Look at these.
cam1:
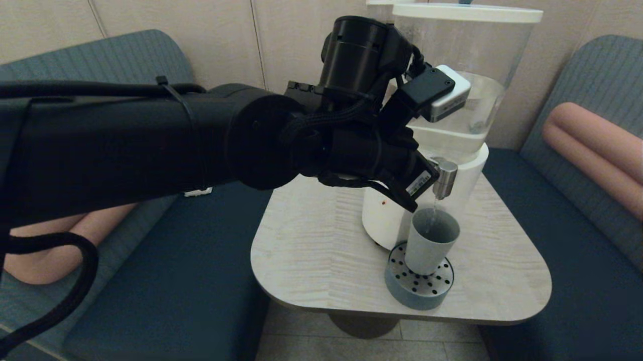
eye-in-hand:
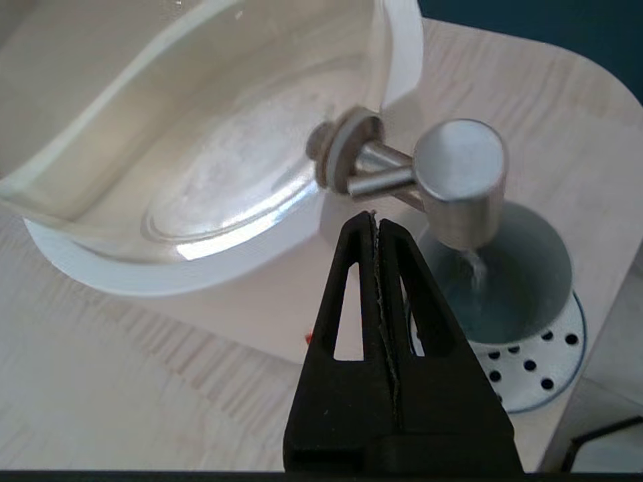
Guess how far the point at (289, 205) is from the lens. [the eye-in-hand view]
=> I'd estimate 0.161 m.
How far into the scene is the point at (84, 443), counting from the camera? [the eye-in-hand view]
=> The camera is 0.427 m from the point at (84, 443).
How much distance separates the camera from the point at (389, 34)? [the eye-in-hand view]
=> That's 0.173 m.
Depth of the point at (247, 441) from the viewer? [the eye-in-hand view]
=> 0.375 m, roughly.
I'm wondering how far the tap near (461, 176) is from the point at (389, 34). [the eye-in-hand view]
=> Approximately 0.094 m.
